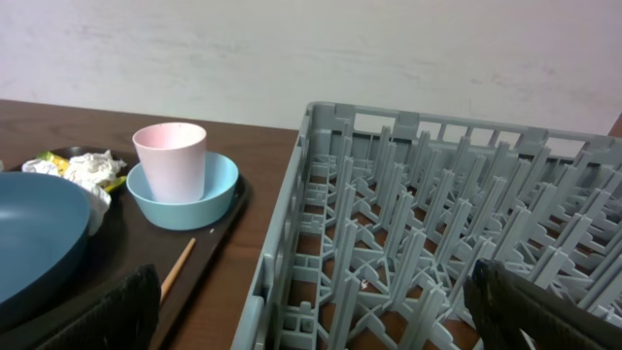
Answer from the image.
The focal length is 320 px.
Query: which one closer to camera, the surface at (114, 88) or the surface at (164, 272)? Tell me briefly.
Result: The surface at (164, 272) is nearer the lens.
Query: Guess how far the surface at (570, 103) is from the lens. Measure in inches. Tell me briefly.
Result: I'd estimate 22.1 in.
Query: how far away is the surface at (407, 319) from the surface at (217, 51)
Measure in inches. Tell me briefly.
Result: Around 20.1 in, point to point.
